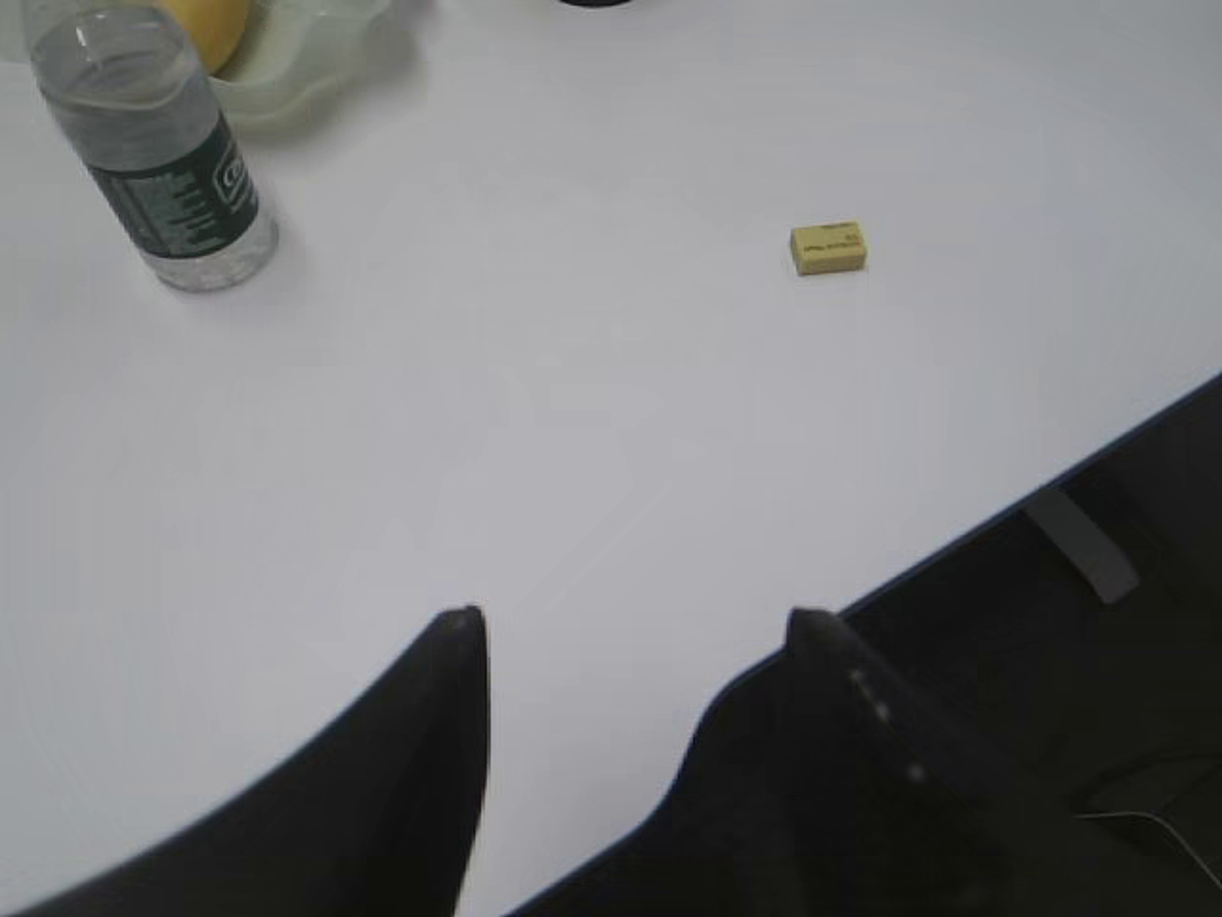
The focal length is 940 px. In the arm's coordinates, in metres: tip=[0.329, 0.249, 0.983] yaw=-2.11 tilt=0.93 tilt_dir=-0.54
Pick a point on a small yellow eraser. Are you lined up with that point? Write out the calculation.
Small yellow eraser: at (825, 249)
Where the gripper would land, going straight down: (612, 901)
Offset right in the image ≈ 0.096 m
Offset up in the image ≈ 0.272 m
Image right, in the arm's axes = (cos(yaw), sin(yaw)) = (cos(-2.11), sin(-2.11)) = (-0.513, -0.858)
Image up, in the arm's axes = (-sin(yaw), cos(yaw)) = (0.858, -0.513)
Move = offset right * image right + offset up * image up = 0.096 * (-0.513, -0.858) + 0.272 * (0.858, -0.513) = (0.184, -0.222) m
Target = tip + move = (0.329, 0.249) + (0.184, -0.222) = (0.513, 0.027) m
Distance to move = sqrt(0.184^2 + (-0.222)^2) = 0.288 m
Lined up (within 0.02 m)? 0.288 >= 0.02, so no
